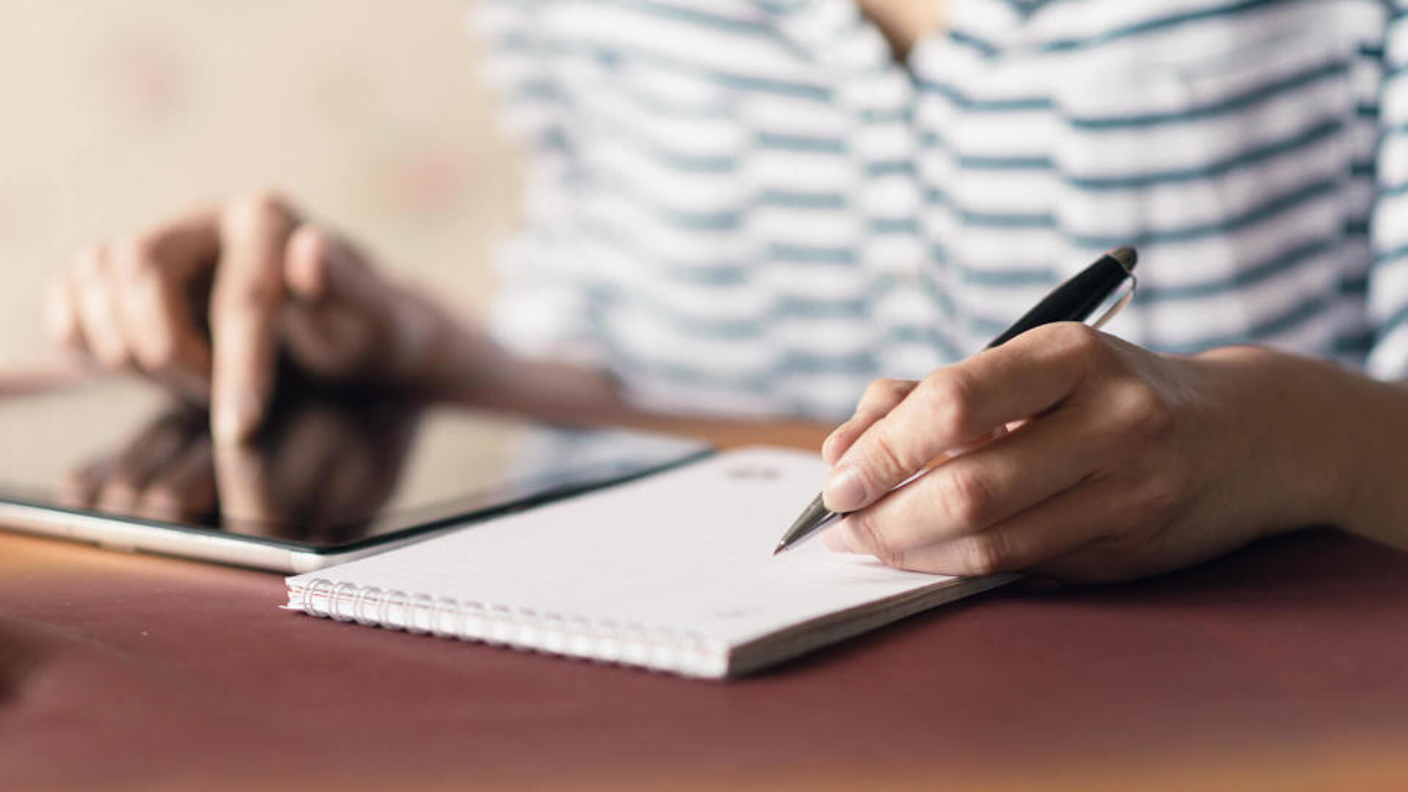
the point at [594, 625] camera range: 498 millimetres
nearest pick (the pen located at [1043, 313], the point at [255, 291]): The pen located at [1043, 313]
spatial distance the notebook located at [640, 572] to the pen located at [1043, 313]: 148 millimetres
the notebook located at [640, 572] camera range: 544 millimetres
the point at [1345, 508] camera depth: 619 millimetres
